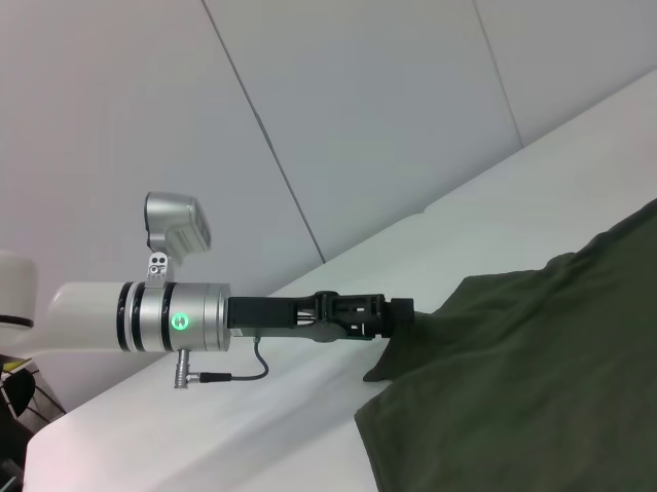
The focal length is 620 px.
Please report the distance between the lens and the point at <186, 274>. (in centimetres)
83.6 centimeters
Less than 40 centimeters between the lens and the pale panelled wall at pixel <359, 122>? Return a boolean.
False
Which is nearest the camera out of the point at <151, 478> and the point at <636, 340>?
The point at <636, 340>
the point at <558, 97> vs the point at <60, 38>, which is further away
The point at <558, 97>
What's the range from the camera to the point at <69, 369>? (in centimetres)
79.5 centimeters
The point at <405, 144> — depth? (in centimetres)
93.4 centimeters
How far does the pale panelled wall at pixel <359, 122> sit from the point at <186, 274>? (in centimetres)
32.5 centimeters
